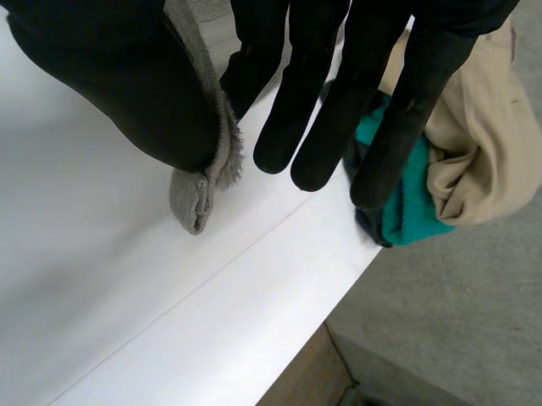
> How far is the point at (152,236) from me, looking through this camera? [m]
about 0.247 metres
> Out of the point at (316,233) and the point at (185,330), which is closer in?
the point at (185,330)
> If you measured from the camera, would the point at (101,186) or the point at (480,288) be closer?
the point at (101,186)
